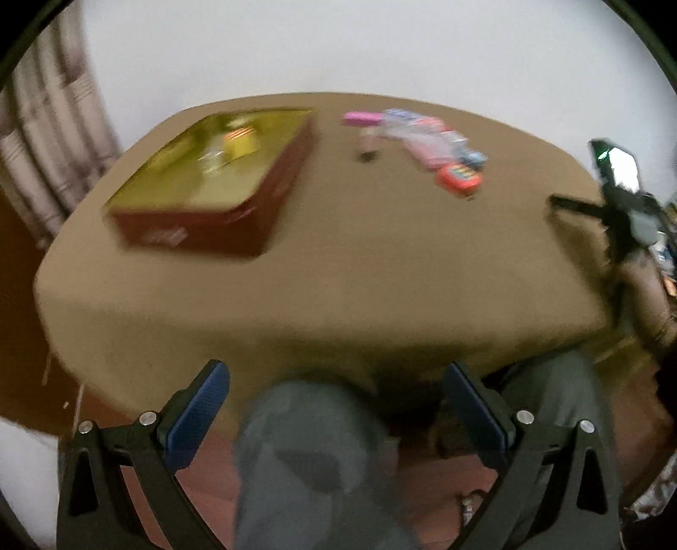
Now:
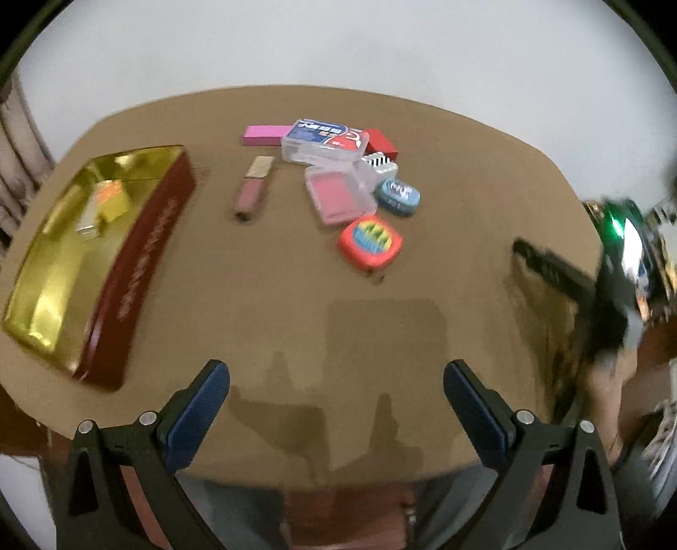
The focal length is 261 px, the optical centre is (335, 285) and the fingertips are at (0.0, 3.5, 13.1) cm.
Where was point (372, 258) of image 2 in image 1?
[465, 182]
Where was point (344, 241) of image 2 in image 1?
[442, 175]
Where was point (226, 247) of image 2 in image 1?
[355, 173]
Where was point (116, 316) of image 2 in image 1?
[273, 193]
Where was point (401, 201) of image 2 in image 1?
[476, 158]
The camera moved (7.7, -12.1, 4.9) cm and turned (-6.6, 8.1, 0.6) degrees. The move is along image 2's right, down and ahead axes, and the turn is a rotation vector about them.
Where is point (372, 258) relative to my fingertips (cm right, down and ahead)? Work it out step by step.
In image 1: (465, 182)
Lens distortion: too large to triangulate
Depth ≈ 20.2 cm
Right of the camera = (x − centre x) × depth ÷ focal length = (372 − 335) × 20.2 ÷ 261 = 2.9 cm
Down from the camera = (y − centre y) × depth ÷ focal length = (258 − 285) × 20.2 ÷ 261 = -2.1 cm
From the fingertips = (right, down, depth) − fingertips = (2.9, -2.1, 20.2) − (0.0, 3.5, 13.1) = (2.9, -5.6, 7.1) cm
Between the fingers? no
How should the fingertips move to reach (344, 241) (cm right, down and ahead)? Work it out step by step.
In image 1: (442, 175)
Lens distortion: too large to triangulate
Depth ≈ 20.8 cm
Right of the camera = (x − centre x) × depth ÷ focal length = (344 − 335) × 20.8 ÷ 261 = 0.7 cm
Down from the camera = (y − centre y) × depth ÷ focal length = (241 − 285) × 20.8 ÷ 261 = -3.5 cm
From the fingertips = (right, down, depth) − fingertips = (0.7, -3.5, 20.8) − (0.0, 3.5, 13.1) = (0.7, -7.0, 7.7) cm
Between the fingers? no
